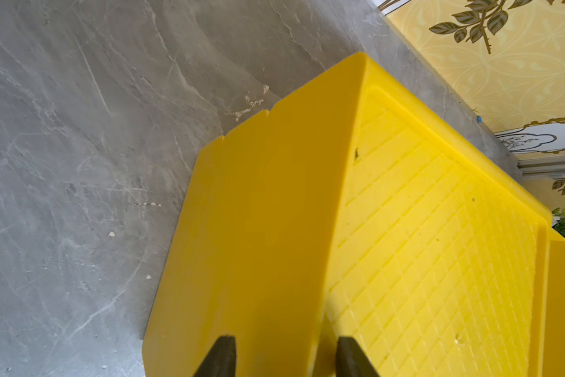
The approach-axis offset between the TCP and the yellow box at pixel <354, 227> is 2.3 cm.
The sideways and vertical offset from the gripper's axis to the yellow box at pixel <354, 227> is 2.7 cm to the right and 3.2 cm up.
